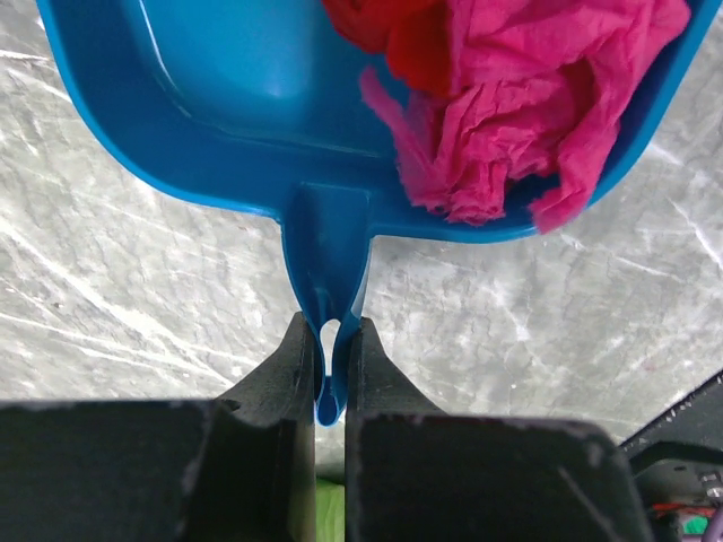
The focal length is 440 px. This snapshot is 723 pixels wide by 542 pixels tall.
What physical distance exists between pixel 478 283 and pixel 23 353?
229mm

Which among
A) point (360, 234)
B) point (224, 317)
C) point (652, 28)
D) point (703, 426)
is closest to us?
point (652, 28)

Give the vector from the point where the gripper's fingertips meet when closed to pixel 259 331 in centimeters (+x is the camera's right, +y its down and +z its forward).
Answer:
(-3.9, 0.8, 4.7)

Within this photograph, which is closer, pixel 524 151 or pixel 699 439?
pixel 524 151

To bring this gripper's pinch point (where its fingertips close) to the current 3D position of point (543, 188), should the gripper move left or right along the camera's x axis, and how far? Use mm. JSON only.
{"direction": "right", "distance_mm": 42}

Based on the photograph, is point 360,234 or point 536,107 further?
point 360,234

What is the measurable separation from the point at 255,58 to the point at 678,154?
0.12 meters

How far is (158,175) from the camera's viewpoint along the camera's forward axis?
0.323 ft

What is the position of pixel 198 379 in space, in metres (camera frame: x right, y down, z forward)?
(-0.085, 0.056, 0.231)

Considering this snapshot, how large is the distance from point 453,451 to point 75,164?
0.15 m

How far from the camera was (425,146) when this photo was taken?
0.274ft

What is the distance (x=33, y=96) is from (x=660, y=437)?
12.35 inches

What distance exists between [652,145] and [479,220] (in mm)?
70

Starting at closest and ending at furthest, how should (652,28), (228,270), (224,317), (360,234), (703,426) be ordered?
(652,28)
(360,234)
(228,270)
(224,317)
(703,426)

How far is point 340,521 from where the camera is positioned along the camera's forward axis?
10.47 inches

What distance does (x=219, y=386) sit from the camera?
235mm

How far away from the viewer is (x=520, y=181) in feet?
0.29

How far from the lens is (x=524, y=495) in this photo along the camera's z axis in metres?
0.03

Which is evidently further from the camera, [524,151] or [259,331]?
[259,331]

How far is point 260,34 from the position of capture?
10.2 cm

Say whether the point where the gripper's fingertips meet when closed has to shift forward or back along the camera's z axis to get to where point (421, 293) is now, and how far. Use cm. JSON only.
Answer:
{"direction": "forward", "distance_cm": 2.2}

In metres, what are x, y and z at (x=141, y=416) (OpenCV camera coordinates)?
(-0.017, 0.011, 0.035)

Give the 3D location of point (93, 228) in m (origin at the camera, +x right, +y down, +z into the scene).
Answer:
(-0.097, -0.016, 0.160)

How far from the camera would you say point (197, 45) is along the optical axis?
10.4cm

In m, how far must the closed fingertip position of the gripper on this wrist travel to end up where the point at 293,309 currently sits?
0.04

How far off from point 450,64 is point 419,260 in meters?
0.09

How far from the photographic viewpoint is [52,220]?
6.22 inches
